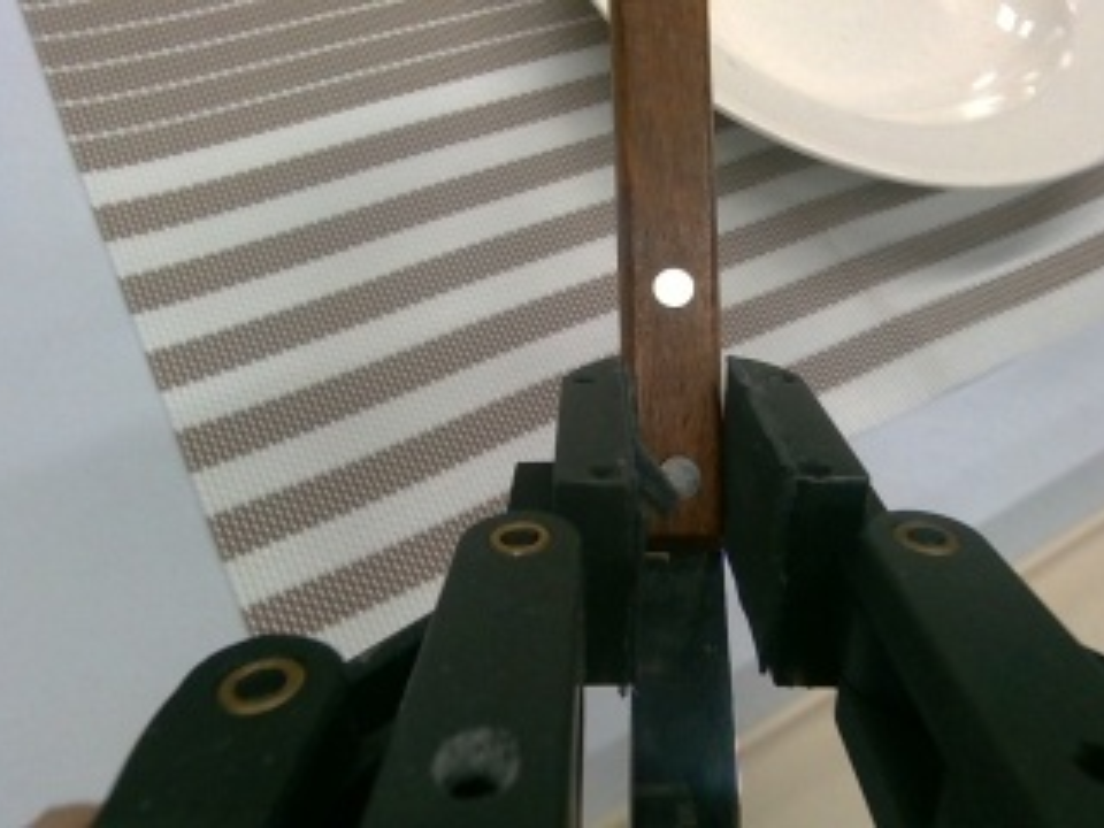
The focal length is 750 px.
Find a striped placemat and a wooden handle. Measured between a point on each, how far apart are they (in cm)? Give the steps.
Striped placemat: at (343, 153), depth: about 21.2 cm
Wooden handle: at (684, 408), depth: about 9.7 cm
Offset across the image: about 11.1 cm
Depth offset = 21.2 - 9.7 = 11.5 cm
Total distance = sqrt(offset across the image^2 + depth offset^2) = sqrt(11.1^2 + 11.5^2) = 16.0 cm
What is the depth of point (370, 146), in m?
0.214
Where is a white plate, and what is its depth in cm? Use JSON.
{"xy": [947, 94], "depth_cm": 24.6}
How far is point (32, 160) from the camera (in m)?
0.195
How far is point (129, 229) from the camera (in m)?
0.192
